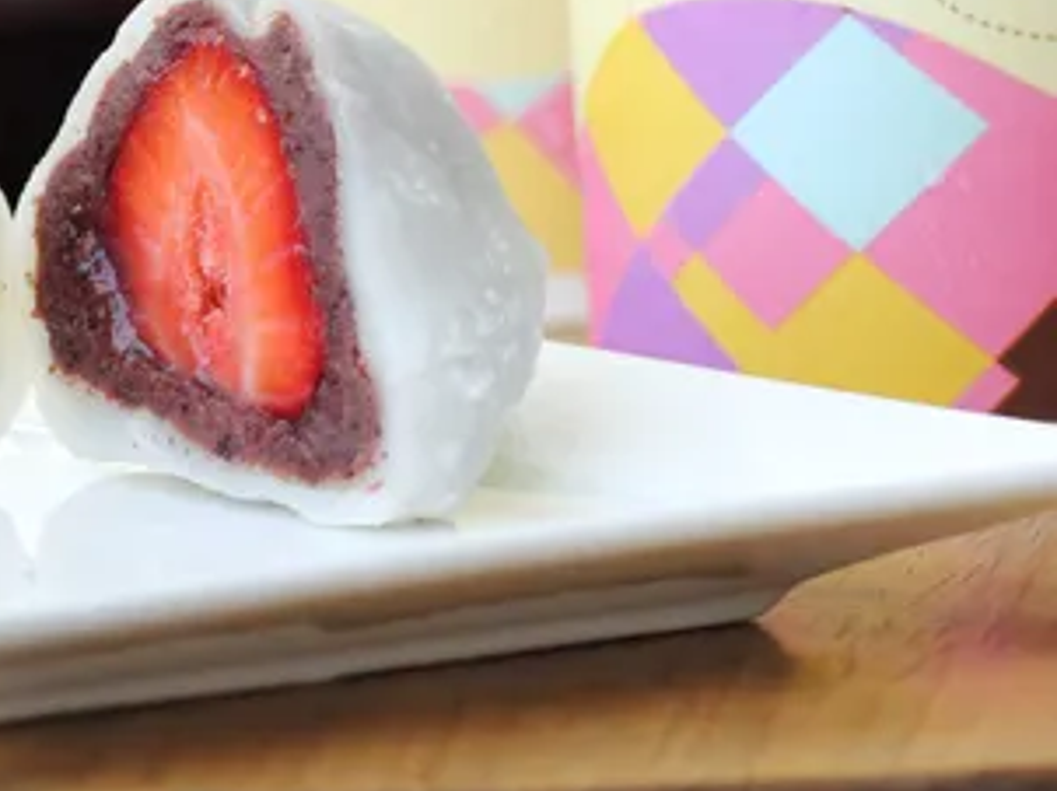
Question: Need depth of the halved daifuku at [278, 264] from the camera. Use centimeters.
Answer: About 54.1 centimetres

Question: Need depth of the point at [1048, 281] from the camera. Use centimeters.
Answer: About 57.3 centimetres

Question: Need depth of the point at [610, 159] from the camera. Use centimeters.
Answer: About 61.4 centimetres

Question: Need depth of the point at [694, 99] from the camera. Use centimeters.
Answer: About 59.5 centimetres

